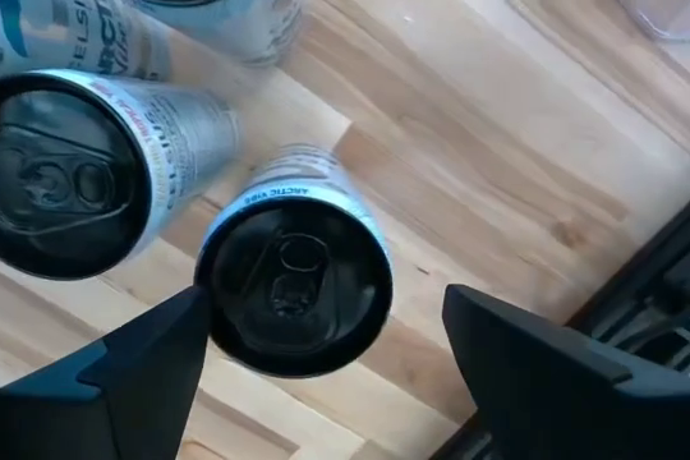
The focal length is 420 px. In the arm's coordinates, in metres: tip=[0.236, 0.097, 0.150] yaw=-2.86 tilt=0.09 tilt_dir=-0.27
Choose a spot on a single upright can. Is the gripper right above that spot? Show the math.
Single upright can: at (293, 281)
Spot straight below the gripper: (332, 290)
Gap right in the picture ≈ -0.011 m
Gap up in the picture ≈ 0.003 m
Picture right, in the arm's axes = (cos(yaw), sin(yaw)) = (cos(-2.86), sin(-2.86)) = (-0.961, -0.278)
Picture up, in the arm's axes = (-sin(yaw), cos(yaw)) = (0.278, -0.961)
Move = gap right × picture right + gap up × picture up = -0.011 × (-0.961, -0.278) + 0.003 × (0.278, -0.961) = (0.011, 0.000) m
New position = tip + move = (0.236, 0.097) + (0.011, 0.000) = (0.247, 0.097) m
Length of the move = √(0.011² + 0.000²) = 0.011 m
Lined up (within 0.02 m)? 0.011 < 0.02, so yes
